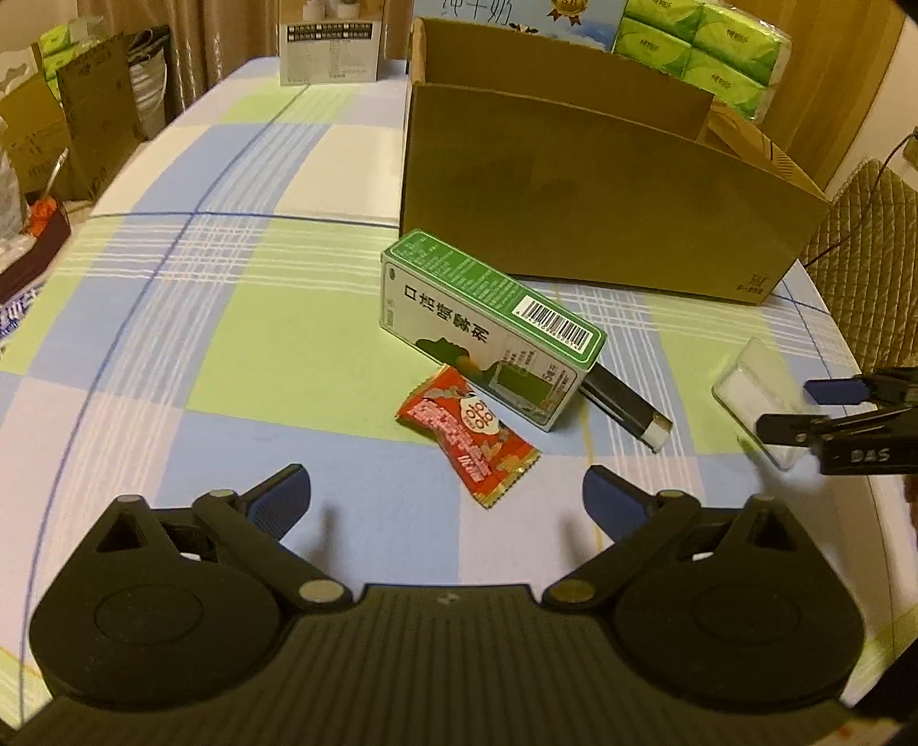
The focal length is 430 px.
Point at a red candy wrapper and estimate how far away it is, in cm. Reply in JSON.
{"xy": [468, 434], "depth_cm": 20.0}
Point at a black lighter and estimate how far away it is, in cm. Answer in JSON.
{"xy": [623, 405], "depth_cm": 23.0}
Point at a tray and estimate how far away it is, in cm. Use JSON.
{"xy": [757, 396], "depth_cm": 26.2}
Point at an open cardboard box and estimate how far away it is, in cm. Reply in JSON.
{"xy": [574, 184], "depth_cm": 22.4}
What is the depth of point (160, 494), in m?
0.17
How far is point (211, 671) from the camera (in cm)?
3.8
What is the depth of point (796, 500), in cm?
21.4
